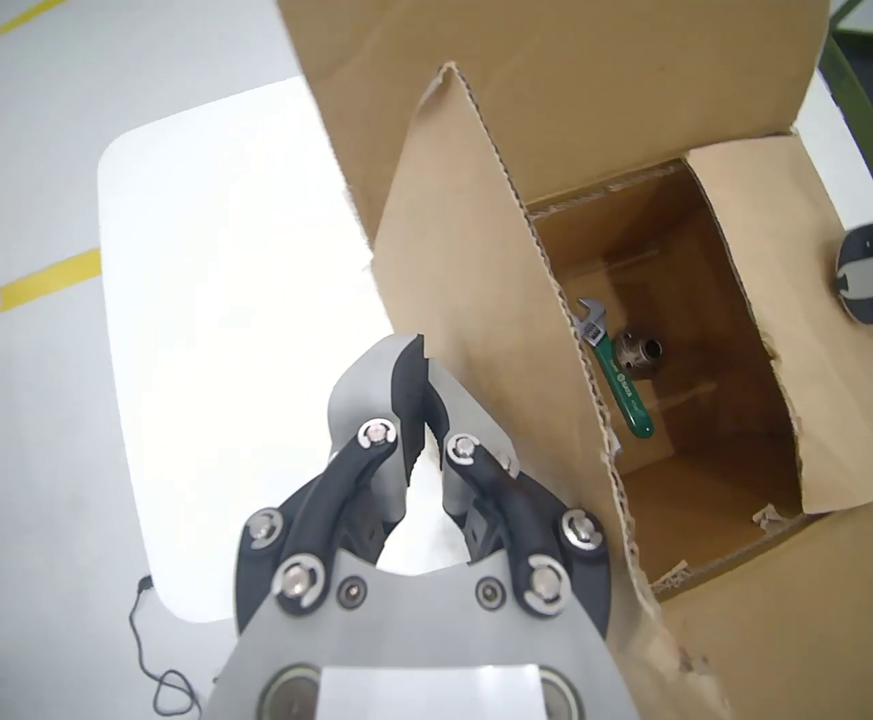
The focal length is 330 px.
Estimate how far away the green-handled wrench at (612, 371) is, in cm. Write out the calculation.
Actual span ≈ 15.4 cm
Edge pixels: (582, 298), (640, 438)
Span in the image = √((640 - 582)² + (438 - 298)²) = 152 px
Depth = focal length · actual span / span in the image = 330 · 15.4 / 152 = 33.4 cm
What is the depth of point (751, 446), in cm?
27.6
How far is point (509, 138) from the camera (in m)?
0.164
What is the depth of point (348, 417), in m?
0.099
